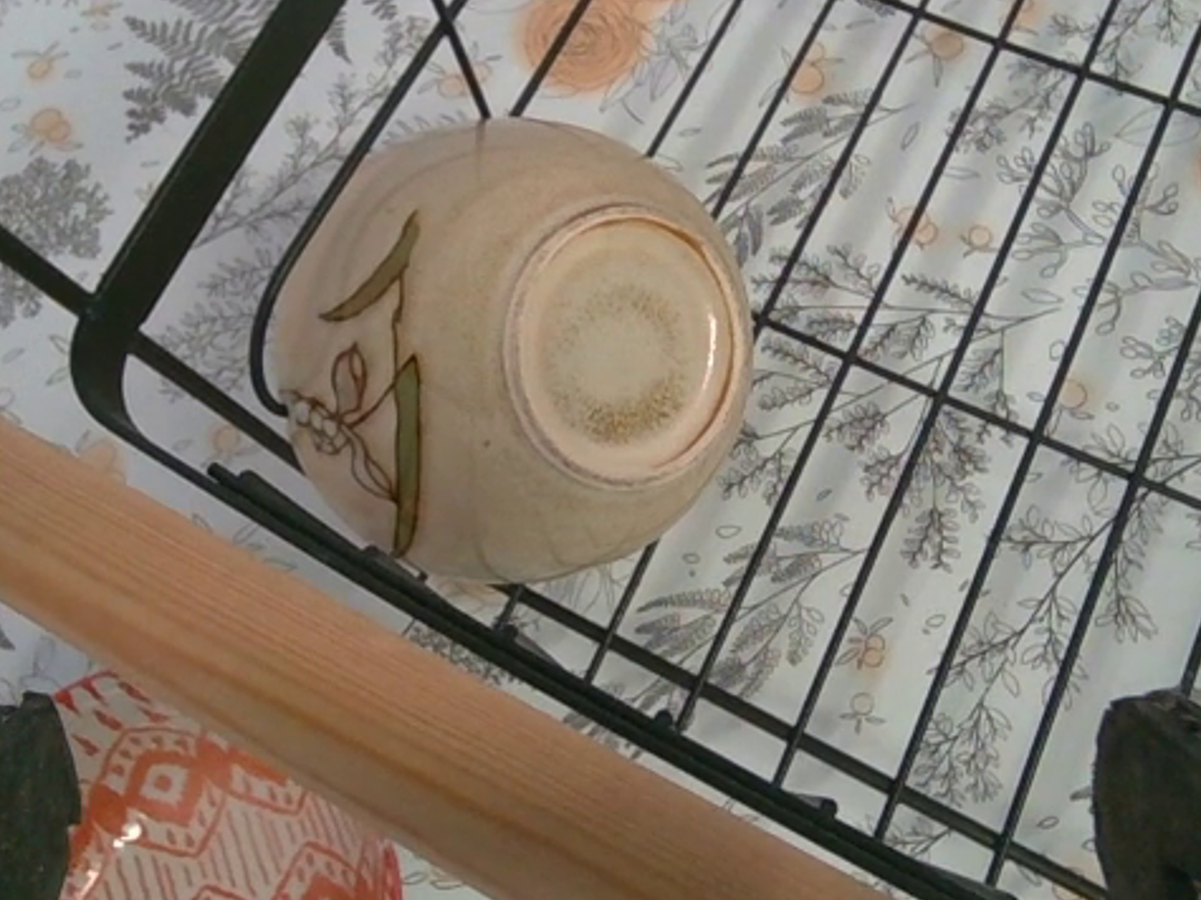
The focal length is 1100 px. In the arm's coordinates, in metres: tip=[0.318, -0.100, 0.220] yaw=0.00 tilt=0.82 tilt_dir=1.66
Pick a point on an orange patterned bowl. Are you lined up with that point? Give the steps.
Orange patterned bowl: at (226, 873)
Where the gripper would land if it went straight down: (590, 764)
Error right in the picture ≈ -0.114 m
Error up in the picture ≈ -0.021 m
Picture right, in the arm's axes = (cos(yaw), sin(yaw)) = (cos(0.00), sin(0.00)) = (1.000, 0.000)
Picture up, in the arm's axes = (-sin(yaw), cos(yaw)) = (0.000, 1.000)
Move = error right · picture right + error up · picture up = -0.114 · (1.000, 0.000) + (-0.021) · (0.000, 1.000) = (-0.114, -0.021) m
Goal = tip + move = (0.318, -0.100) + (-0.114, -0.021) = (0.204, -0.121) m
Length of the move = √((-0.114)² + (-0.021)²) = 0.116 m
Lined up (within 0.02 m)? 0.116 ≥ 0.02, so no
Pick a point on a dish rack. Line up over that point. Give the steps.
Dish rack: at (919, 815)
Where the gripper would land if it went straight down: (590, 764)
Error right in the picture ≈ 0.067 m
Error up in the picture ≈ -0.007 m
Picture right, in the arm's axes = (cos(yaw), sin(yaw)) = (cos(0.00), sin(0.00)) = (1.000, 0.000)
Picture up, in the arm's axes = (-sin(yaw), cos(yaw)) = (0.000, 1.000)
Move = error right · picture right + error up · picture up = 0.067 · (1.000, 0.000) + (-0.007) · (0.000, 1.000) = (0.067, -0.007) m
Goal = tip + move = (0.318, -0.100) + (0.067, -0.007) = (0.385, -0.107) m
Length of the move = √(0.067² + (-0.007)²) = 0.067 m
Lined up before the move (within 0.02 m)? 0.067 ≥ 0.02, so no
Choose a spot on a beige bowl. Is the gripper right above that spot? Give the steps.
Beige bowl: at (509, 304)
Where the gripper would land if it went straight down: (590, 764)
Error right in the picture ≈ -0.022 m
Error up in the picture ≈ 0.089 m
Picture right, in the arm's axes = (cos(yaw), sin(yaw)) = (cos(0.00), sin(0.00)) = (1.000, 0.000)
Picture up, in the arm's axes = (-sin(yaw), cos(yaw)) = (0.000, 1.000)
Move = error right · picture right + error up · picture up = -0.022 · (1.000, 0.000) + 0.089 · (0.000, 1.000) = (-0.022, 0.089) m
Goal = tip + move = (0.318, -0.100) + (-0.022, 0.089) = (0.296, -0.011) m
Length of the move = √((-0.022)² + 0.089²) = 0.092 m
Lined up (within 0.02 m)? 0.092 ≥ 0.02, so no
